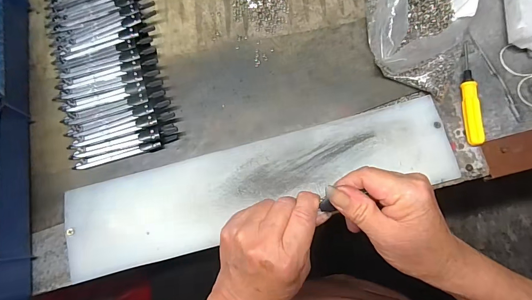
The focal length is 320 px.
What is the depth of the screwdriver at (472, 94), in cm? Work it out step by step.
Edge pixels: (464, 43), (480, 145)
Real size across the line of sight ≈ 11.3 cm
Size in pixels = √((480 − 464)² + (145 − 43)²) = 103 px
Depth = focal length × real size ÷ size in pixels = 320 × 11.3 ÷ 103 = 35.1 cm
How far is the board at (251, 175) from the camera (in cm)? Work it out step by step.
Edge pixels: (66, 237), (447, 137)
Real size across the line of sight ≈ 40.8 cm
Size in pixels = √((447 − 66)² + (237 − 137)²) = 394 px
Depth = focal length × real size ÷ size in pixels = 320 × 40.8 ÷ 394 = 33.1 cm
